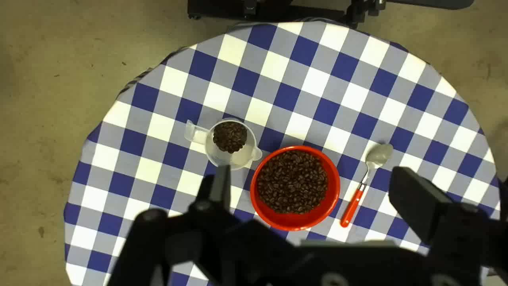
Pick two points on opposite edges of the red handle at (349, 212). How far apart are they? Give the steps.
Real size: about 8.5 cm
Opposite edges: (342, 226), (361, 190)
Size in the image = sqrt((361 - 342)^2 + (226 - 190)^2) = 41 px
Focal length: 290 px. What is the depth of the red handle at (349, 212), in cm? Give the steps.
Depth = focal length * real size / size in the image = 290 * 8.5 / 41 = 60.1 cm
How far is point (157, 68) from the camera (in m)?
0.52
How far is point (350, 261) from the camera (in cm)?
8.9
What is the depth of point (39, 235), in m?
1.37
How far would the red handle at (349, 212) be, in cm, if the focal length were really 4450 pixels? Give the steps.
Depth = focal length * real size / size in the image = 4450 * 8.5 / 41 = 922.6 cm
